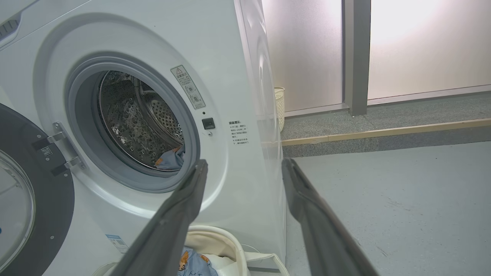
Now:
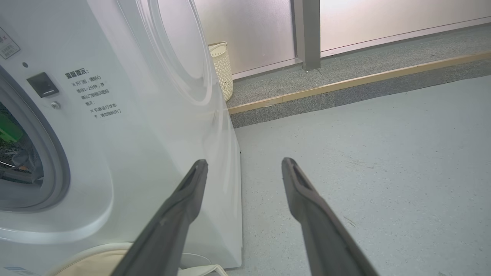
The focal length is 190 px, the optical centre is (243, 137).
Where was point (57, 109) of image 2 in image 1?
[209, 136]
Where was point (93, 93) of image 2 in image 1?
[238, 132]
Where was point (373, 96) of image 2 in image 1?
[417, 145]
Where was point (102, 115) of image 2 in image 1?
[237, 143]
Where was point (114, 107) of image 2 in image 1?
[246, 140]
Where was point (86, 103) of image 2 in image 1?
[232, 136]
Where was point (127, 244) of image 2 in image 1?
[216, 229]
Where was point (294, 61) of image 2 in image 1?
[341, 106]
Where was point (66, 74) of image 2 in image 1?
[229, 122]
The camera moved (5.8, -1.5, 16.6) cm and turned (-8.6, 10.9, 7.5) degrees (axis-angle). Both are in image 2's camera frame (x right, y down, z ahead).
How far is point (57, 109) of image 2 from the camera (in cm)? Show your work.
Match in image 1: (209, 136)
Lens distortion: too large to triangulate
Depth by eye ≈ 19.8 cm
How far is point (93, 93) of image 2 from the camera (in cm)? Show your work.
Match in image 1: (238, 132)
Lens distortion: small
Corrected for the turn = (238, 132) rotated by (8.6, -10.9, -7.5) degrees = (198, 106)
Disparity in x = 198 − 93 = 105 px
Pixels from centre = 198 − 243 = -45 px
Depth = (focal length × move right − pixels from centre × move ahead) / disparity = (190 × 5.8 − (-45) × 16.6) / 105 = (1102 − (-747)) / 105 = 1849 / 105 = 17.6 cm
